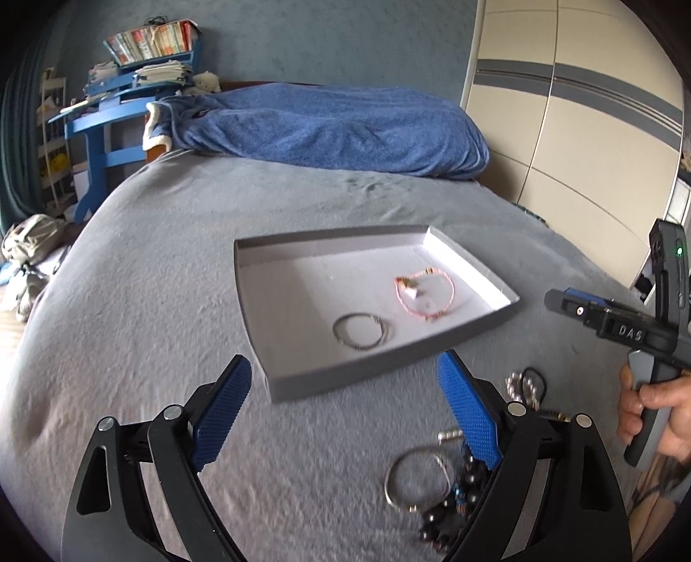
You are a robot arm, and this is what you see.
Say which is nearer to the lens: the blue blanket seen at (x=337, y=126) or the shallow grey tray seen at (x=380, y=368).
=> the shallow grey tray
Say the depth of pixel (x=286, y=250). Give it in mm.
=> approximately 316 mm
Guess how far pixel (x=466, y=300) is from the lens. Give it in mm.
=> approximately 312 mm
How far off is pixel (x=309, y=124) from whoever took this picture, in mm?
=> approximately 828 mm
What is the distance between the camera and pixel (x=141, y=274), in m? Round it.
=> approximately 0.25 m
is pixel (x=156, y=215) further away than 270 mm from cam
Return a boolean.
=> true
